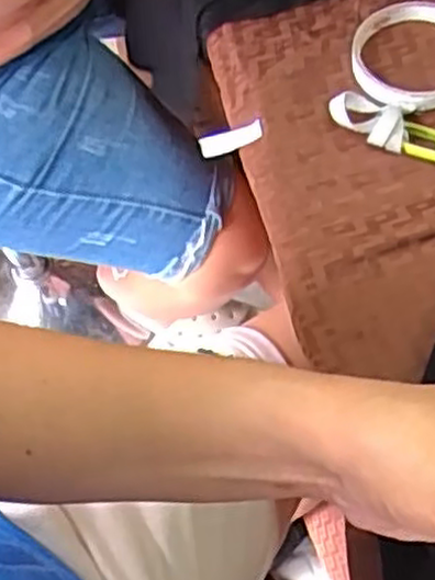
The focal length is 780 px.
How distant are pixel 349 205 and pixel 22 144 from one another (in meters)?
0.33

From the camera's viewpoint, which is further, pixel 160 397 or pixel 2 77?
pixel 2 77

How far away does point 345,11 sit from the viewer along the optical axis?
0.54 metres

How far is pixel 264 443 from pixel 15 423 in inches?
4.19

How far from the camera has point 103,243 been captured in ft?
2.44

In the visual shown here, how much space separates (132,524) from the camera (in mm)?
498

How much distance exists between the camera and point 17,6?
67.0 cm

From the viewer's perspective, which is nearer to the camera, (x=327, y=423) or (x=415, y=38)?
(x=327, y=423)

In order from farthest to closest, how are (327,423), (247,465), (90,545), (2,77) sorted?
(2,77) > (90,545) > (247,465) > (327,423)

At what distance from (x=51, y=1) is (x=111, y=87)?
9.2 cm

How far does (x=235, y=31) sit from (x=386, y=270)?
209mm

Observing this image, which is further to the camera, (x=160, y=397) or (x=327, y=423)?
(x=160, y=397)

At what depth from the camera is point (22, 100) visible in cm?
69.1

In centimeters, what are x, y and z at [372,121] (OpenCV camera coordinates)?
(9.8, -10.6, 48.9)

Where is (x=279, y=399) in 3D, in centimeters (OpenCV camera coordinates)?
(2.2, 3.8, 27.2)

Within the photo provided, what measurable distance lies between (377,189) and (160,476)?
24.7 cm

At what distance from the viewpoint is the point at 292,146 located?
0.50 m

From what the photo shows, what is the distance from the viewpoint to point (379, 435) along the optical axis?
9.76 inches

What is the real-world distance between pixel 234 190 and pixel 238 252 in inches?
2.37

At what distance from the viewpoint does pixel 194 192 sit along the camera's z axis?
0.73 meters

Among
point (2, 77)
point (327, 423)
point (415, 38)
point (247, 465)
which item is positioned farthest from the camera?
point (2, 77)

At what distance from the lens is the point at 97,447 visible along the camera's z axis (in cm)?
31.2

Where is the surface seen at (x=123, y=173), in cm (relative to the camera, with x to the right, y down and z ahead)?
(-8.3, -10.4, 71.5)
